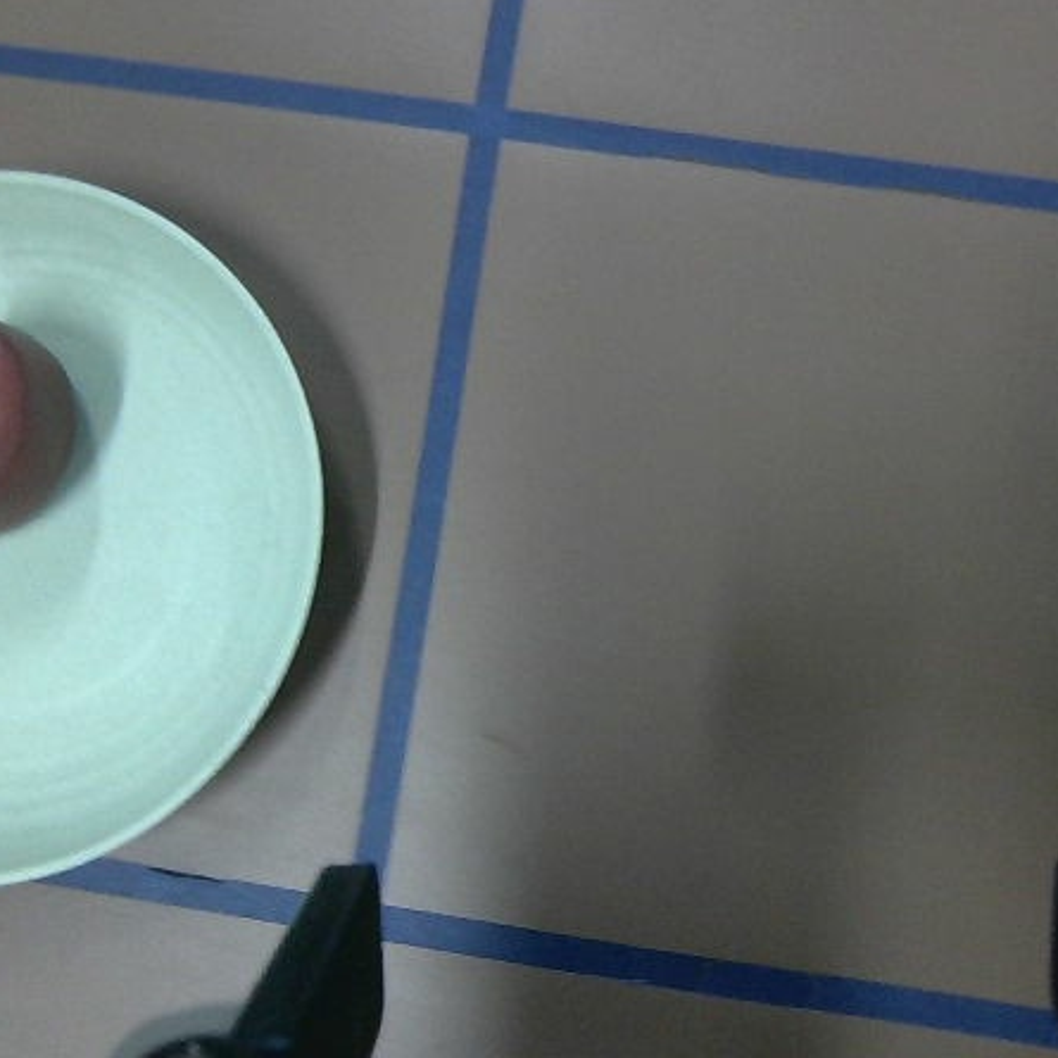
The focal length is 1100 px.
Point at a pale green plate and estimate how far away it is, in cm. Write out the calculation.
Pixel: (65, 671)
Edges: (89, 186), (89, 857)
Size in the image = 857 - 186 = 671 px
Actual size ≈ 18.8 cm
Depth = focal length * actual size / size in the image = 1100 * 18.8 / 671 = 30.8 cm
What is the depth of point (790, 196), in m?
0.34
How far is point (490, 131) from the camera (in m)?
0.34
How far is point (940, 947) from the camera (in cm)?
31.0
